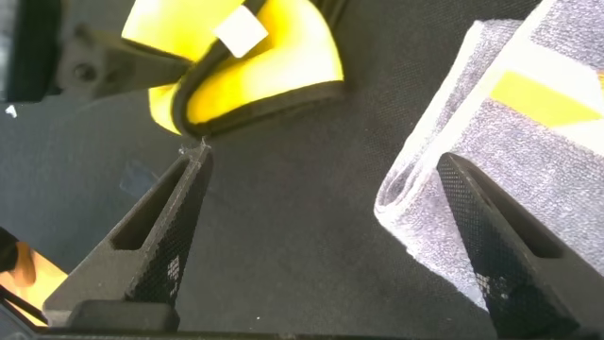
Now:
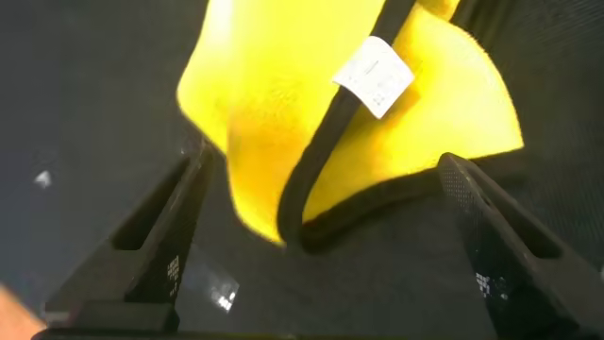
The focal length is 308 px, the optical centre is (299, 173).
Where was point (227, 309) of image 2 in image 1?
hidden
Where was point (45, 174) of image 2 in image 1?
[11, 106]
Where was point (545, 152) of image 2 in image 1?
[369, 91]
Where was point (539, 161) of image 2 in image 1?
[365, 98]
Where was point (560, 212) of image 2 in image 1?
[375, 132]
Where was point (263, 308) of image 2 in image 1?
hidden
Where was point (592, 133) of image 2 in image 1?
[395, 79]
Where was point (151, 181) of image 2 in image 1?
[107, 113]
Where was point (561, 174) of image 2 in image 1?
[377, 106]
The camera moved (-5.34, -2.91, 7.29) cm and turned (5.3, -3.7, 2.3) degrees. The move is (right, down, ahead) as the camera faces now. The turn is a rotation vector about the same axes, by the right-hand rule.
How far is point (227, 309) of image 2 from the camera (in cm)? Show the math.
Same point in image 1: hidden, so can't triangulate
Estimated depth ≈ 21.7 cm
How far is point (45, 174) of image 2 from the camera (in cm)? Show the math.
Same point in image 1: (11, 106)
Lens distortion: small
Without the rotation = (11, 106) rotated by (-5.3, 3.7, -2.3) degrees = (48, 149)
Shift in y = 149 − 174 = -25 px
Pixels from centre = 149 − 173 = -24 px
Depth = (focal length × move down − pixels from centre × move ahead) / shift = (308 × (-2.91) − (-24) × 7.29) / (-25) = (-896.28 − (-174.96)) / (-25) = -721.32 / (-25) = 28.9 cm
